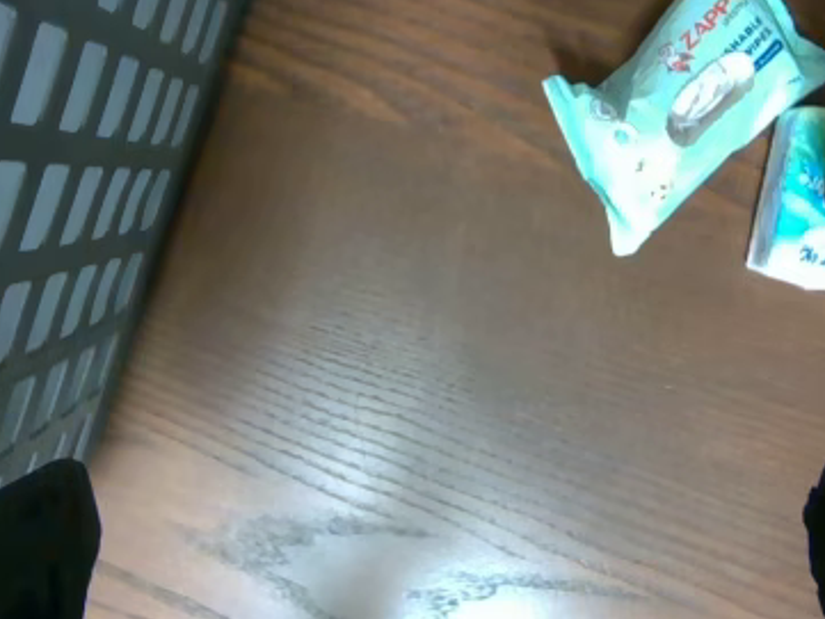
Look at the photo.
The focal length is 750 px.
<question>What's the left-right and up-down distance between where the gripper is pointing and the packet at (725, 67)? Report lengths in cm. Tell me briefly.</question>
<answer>Correction is 11.3 cm to the right and 0.4 cm up.</answer>
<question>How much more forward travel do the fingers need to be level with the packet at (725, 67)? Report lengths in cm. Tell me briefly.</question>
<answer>I'd say 22.8 cm.</answer>
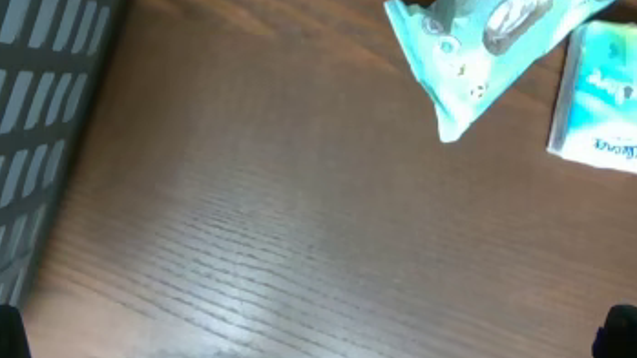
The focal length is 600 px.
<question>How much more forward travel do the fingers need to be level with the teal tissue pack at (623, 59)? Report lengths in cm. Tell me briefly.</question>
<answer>I'd say 21.8 cm.</answer>
